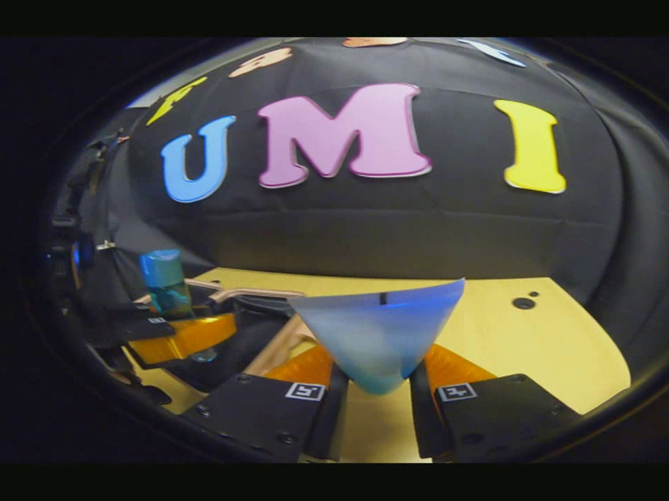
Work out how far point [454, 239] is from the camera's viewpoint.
41.8 centimeters.
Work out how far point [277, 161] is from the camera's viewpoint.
43.7 centimeters.
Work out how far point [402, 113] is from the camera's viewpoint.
33.3 centimeters.
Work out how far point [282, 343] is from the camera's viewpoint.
26.9 centimeters.
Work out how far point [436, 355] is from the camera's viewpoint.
10.0 centimeters.
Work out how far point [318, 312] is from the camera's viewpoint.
7.2 centimeters.
